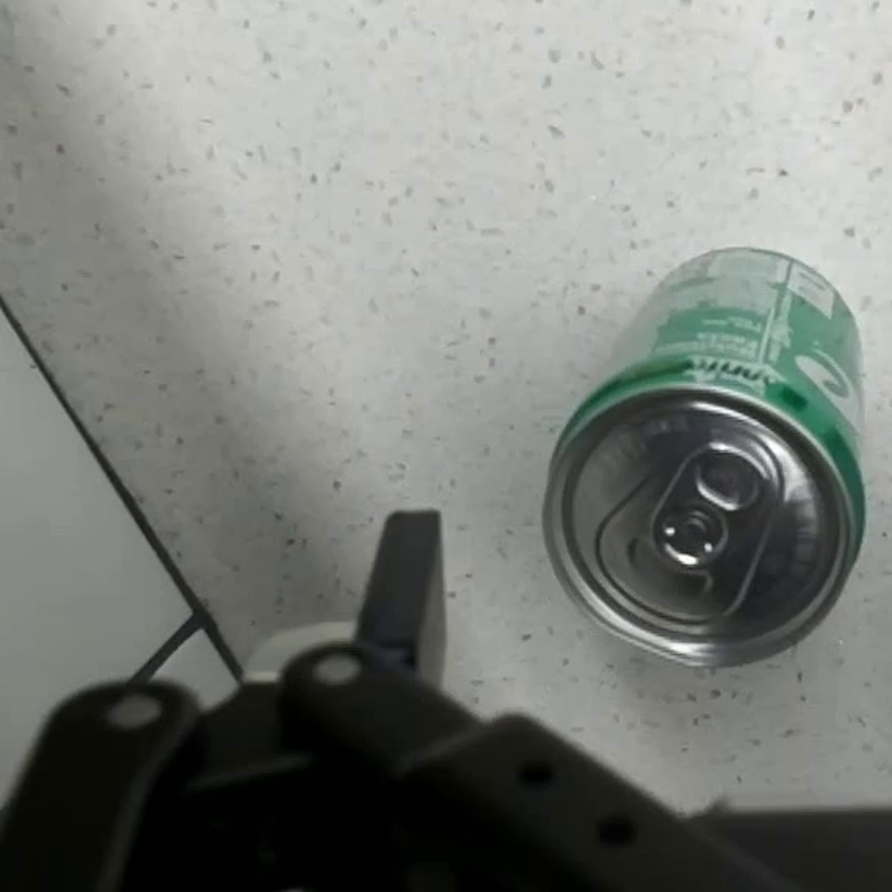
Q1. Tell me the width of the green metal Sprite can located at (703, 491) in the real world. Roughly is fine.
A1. 5 centimetres

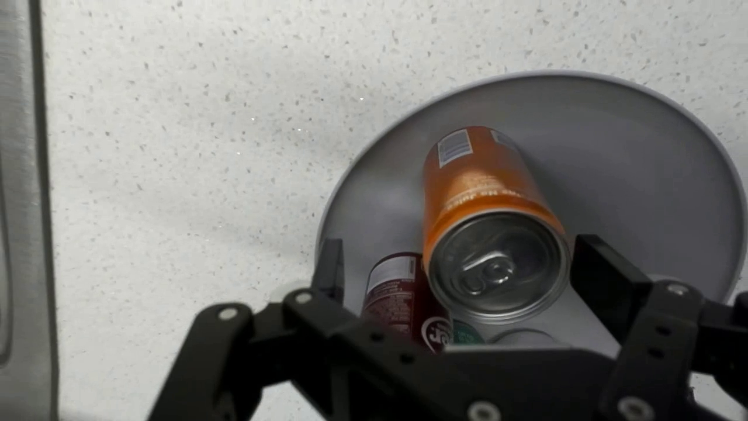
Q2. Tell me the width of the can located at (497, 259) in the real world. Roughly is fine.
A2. 5 centimetres

